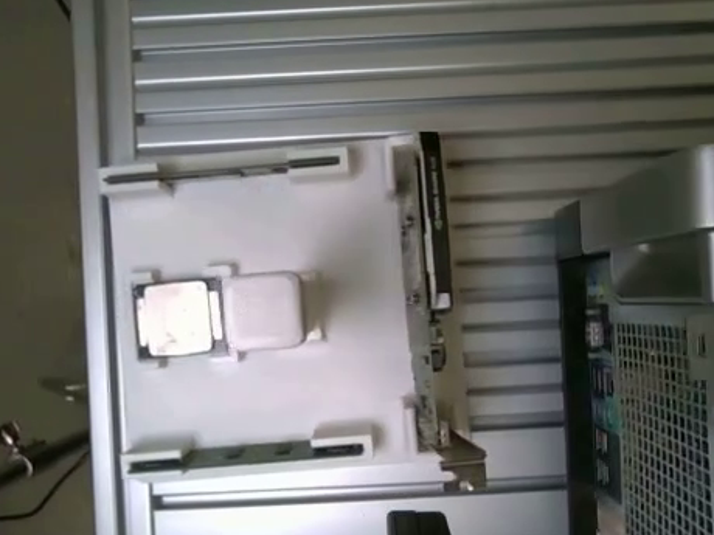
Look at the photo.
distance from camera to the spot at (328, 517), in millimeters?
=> Approximately 371 millimeters.
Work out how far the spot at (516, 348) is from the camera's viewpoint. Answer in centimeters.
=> Its depth is about 37.5 centimeters.
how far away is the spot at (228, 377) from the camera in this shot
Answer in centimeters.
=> Estimated at 36.8 centimeters.
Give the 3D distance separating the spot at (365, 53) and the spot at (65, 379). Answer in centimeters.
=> Just about 110.9 centimeters.
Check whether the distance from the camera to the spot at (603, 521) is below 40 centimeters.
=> yes
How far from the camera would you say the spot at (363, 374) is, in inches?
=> Maybe 14.4 inches.
